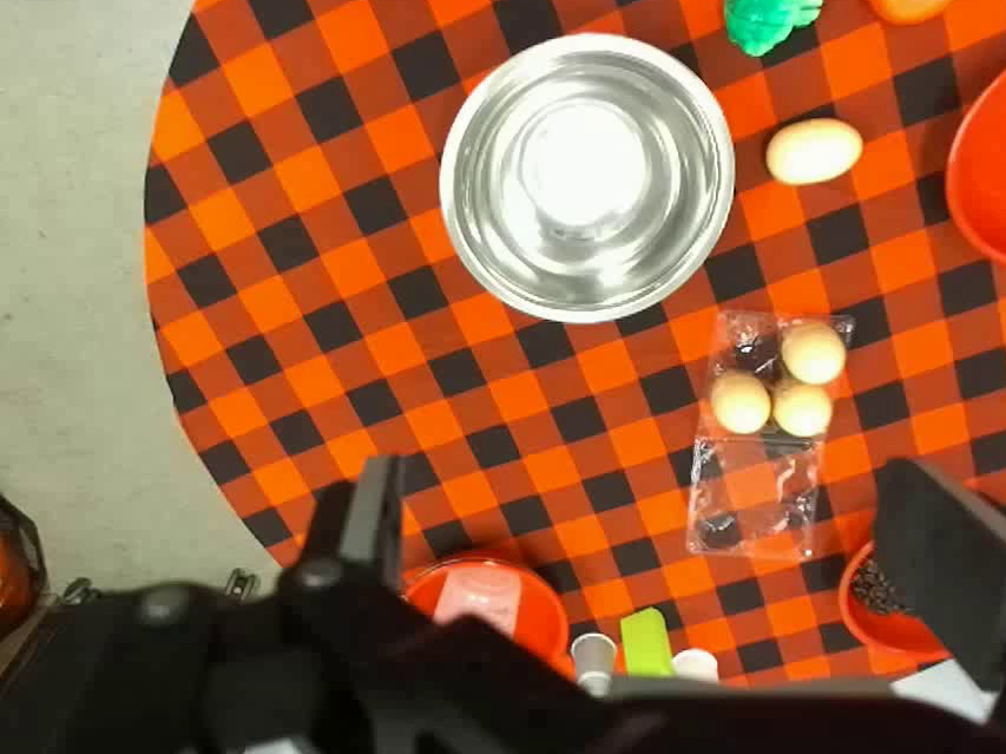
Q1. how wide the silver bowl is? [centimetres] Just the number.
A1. 20.3

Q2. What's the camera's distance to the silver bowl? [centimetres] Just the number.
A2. 65.1

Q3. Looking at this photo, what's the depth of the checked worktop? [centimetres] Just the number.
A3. 74.1

